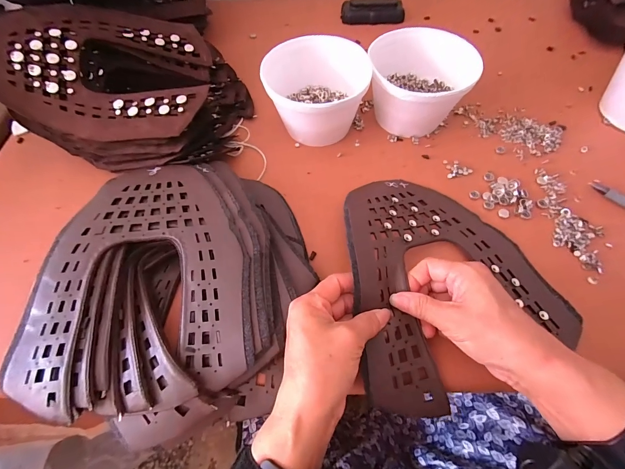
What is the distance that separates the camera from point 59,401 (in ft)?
0.763

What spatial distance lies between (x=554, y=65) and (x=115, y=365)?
68.5 cm

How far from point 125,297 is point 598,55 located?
2.274ft

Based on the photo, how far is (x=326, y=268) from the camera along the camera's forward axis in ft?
1.024

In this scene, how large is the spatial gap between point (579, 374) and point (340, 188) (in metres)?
0.263

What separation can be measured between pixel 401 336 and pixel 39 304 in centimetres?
31.5

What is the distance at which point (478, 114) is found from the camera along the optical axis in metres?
0.416

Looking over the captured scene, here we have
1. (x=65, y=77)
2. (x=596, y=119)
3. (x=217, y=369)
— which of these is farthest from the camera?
(x=596, y=119)

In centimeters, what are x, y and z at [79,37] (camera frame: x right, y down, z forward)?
(-27.1, -22.9, 35.5)

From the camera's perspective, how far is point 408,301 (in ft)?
0.857

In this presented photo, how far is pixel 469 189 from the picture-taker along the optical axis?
359mm

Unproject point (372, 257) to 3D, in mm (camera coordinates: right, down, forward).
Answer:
(53, 20, 271)

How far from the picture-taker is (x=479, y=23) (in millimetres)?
524

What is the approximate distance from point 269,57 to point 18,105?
287mm

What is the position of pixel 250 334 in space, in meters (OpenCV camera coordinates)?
(-0.051, 0.083, 0.253)

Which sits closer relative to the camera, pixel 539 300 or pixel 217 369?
pixel 217 369

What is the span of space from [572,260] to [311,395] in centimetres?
30.1

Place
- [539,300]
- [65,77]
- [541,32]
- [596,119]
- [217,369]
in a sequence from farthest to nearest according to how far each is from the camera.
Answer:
[541,32] > [596,119] > [65,77] > [539,300] > [217,369]

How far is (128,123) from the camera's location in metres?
0.340

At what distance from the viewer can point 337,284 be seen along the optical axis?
254mm

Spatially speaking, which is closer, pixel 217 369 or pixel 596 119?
pixel 217 369

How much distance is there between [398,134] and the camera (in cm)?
40.4
